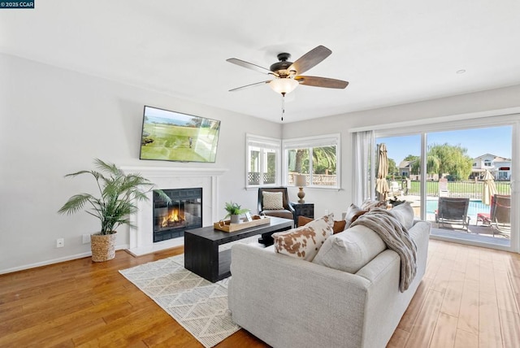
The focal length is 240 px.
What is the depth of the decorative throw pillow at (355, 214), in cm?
243.2
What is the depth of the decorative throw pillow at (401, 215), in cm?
254.1
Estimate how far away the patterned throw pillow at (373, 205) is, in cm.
272.1
